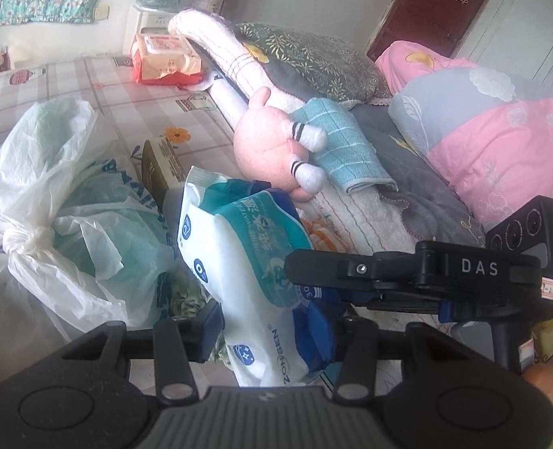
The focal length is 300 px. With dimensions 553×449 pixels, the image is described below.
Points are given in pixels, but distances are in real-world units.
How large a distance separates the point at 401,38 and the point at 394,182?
2651mm

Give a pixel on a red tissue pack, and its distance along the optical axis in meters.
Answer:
(166, 58), 0.404 meters

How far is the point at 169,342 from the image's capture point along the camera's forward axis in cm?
7.8

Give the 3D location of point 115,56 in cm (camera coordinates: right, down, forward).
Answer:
(-32.1, -34.5, 46.6)

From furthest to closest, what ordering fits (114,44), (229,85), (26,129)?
(114,44) > (229,85) > (26,129)

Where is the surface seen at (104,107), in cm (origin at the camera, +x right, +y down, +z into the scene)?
(-24.4, -17.0, 35.1)

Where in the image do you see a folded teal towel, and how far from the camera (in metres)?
[342, 147], 0.339 metres

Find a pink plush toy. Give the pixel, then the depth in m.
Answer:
(267,147), 0.292 m

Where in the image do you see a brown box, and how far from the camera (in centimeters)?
(161, 167), 24.2 centimeters

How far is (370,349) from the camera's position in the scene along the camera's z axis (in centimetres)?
7.7

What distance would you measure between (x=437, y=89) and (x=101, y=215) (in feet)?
1.864

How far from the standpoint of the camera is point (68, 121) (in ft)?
0.585

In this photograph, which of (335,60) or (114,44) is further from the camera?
(114,44)

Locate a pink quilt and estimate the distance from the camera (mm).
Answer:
(502, 143), 379 mm

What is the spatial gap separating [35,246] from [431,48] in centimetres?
282.9

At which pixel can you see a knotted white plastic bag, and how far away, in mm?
(47, 202), 135 mm

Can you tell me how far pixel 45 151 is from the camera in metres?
0.146

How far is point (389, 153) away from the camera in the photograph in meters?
0.488

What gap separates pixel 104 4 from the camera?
112.3cm

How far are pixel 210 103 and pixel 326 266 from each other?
392mm

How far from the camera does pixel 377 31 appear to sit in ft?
7.663

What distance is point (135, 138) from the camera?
0.332 meters

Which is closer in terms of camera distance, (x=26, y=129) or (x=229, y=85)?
(x=26, y=129)
